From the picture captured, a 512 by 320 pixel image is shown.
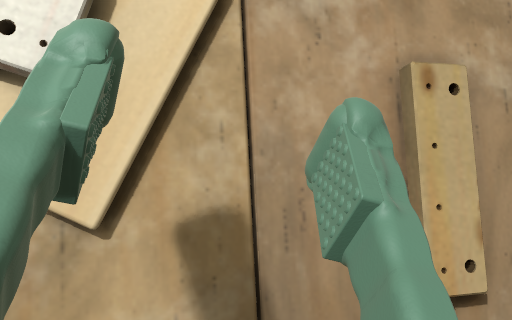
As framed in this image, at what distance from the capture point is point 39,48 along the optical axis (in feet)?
0.543

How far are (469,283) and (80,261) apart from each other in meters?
0.155

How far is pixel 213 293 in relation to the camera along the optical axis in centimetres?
18.8

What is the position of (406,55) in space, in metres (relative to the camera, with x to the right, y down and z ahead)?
(0.069, -0.048, 0.223)

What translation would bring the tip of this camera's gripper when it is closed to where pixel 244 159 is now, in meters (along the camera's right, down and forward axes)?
(0.004, 0.013, 0.063)

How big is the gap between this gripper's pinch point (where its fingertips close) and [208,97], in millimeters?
65

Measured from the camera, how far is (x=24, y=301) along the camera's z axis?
0.172 m

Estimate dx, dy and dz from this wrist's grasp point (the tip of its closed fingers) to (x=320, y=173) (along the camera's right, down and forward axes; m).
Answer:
(0.027, 0.017, 0.001)

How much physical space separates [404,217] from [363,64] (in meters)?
0.124

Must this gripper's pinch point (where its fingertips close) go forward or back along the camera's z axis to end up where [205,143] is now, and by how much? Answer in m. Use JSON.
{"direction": "forward", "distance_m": 0.060}

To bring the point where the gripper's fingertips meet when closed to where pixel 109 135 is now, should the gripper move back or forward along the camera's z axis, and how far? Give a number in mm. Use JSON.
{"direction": "forward", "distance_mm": 43}

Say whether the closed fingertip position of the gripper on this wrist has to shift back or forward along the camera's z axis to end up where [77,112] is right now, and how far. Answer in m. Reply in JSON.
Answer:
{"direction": "back", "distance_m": 0.039}

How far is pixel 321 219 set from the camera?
0.409ft

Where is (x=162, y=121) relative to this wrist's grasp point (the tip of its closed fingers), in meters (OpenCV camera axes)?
(-0.028, -0.002, 0.057)

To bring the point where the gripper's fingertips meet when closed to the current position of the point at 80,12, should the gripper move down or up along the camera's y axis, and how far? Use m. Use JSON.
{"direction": "up", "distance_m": 0.038}

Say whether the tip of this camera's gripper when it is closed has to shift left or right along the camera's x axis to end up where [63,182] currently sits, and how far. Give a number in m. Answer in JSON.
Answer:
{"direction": "left", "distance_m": 0.031}

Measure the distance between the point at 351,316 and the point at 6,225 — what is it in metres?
0.159

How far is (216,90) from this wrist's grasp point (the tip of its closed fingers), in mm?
66

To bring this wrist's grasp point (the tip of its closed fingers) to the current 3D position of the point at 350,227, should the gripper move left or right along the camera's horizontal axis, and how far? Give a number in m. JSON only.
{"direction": "right", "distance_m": 0.031}

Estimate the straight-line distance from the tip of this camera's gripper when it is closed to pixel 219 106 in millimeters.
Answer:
64
